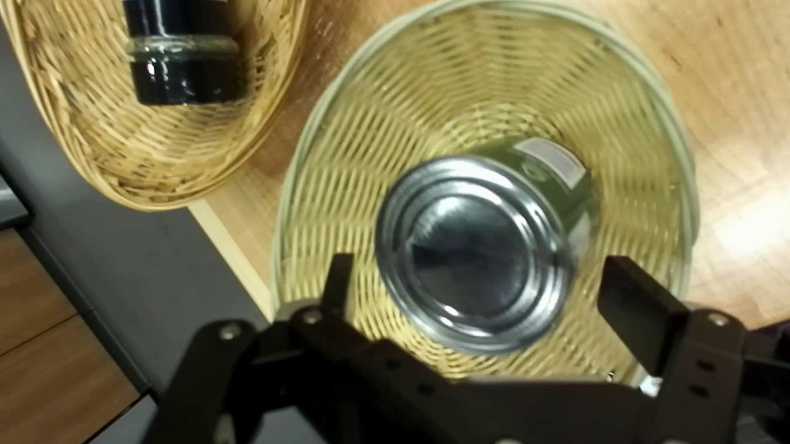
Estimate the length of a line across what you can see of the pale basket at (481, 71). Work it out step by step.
True span ≈ 14.8 cm
Edge pixels: (315, 108), (689, 270)
Apparent span = √((689 - 315)² + (270 - 108)²) = 408 px
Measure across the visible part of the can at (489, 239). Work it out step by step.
True span ≈ 7.0 cm
Edge pixels: (464, 152), (522, 348)
Apparent span = √((522 - 464)² + (348 - 152)²) = 204 px
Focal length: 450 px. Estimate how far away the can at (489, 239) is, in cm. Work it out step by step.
Distance = focal length × true span / apparent span = 450 × 7.0 / 204 = 15.4 cm
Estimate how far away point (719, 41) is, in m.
0.174
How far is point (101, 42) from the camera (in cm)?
24.3
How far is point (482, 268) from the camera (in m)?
0.150
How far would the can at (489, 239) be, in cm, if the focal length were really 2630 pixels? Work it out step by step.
Distance = focal length × true span / apparent span = 2630 × 7.0 / 204 = 90.2 cm
